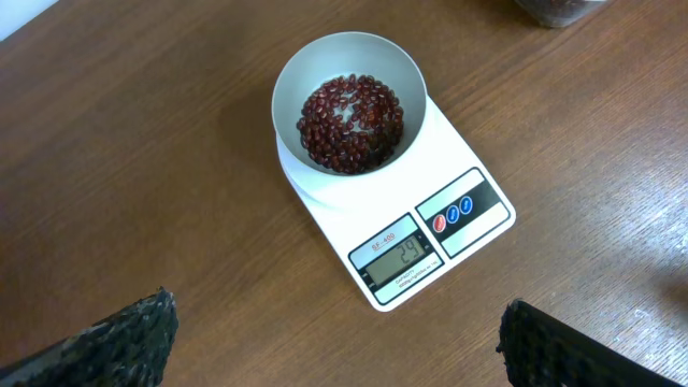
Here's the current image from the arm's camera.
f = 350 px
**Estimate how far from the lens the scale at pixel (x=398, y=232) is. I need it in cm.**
I'd estimate 31.0 centimeters.

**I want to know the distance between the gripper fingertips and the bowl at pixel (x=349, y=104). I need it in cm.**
The fingertips are 24.4 centimeters from the bowl at pixel (x=349, y=104).

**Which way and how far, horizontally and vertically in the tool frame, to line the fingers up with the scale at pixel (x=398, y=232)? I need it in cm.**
To center the scale at pixel (x=398, y=232) on the tool axis, the gripper moves 4.8 centimeters right and 9.5 centimeters down.

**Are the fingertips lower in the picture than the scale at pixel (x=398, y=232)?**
Yes.

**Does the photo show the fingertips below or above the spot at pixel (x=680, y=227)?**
The fingertips appear below the spot at pixel (x=680, y=227) in the photo.

